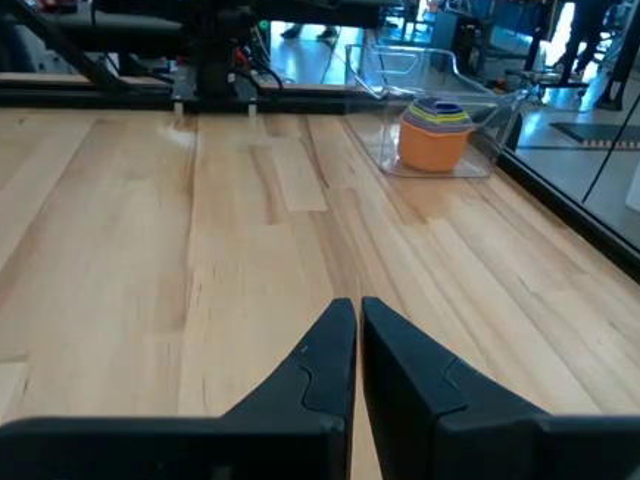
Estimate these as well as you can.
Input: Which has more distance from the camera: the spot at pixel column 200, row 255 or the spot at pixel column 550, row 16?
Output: spot at pixel column 550, row 16
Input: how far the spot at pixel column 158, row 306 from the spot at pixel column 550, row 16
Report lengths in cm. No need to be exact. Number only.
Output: 503
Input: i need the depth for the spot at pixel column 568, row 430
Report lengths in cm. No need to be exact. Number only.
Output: 4
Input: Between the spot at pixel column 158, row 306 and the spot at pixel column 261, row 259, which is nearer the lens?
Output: spot at pixel column 158, row 306
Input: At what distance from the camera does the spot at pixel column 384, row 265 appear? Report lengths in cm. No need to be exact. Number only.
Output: 42
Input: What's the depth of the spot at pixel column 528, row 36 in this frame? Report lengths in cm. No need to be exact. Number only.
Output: 486
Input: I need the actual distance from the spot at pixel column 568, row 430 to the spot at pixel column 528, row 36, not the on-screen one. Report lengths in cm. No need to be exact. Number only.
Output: 567
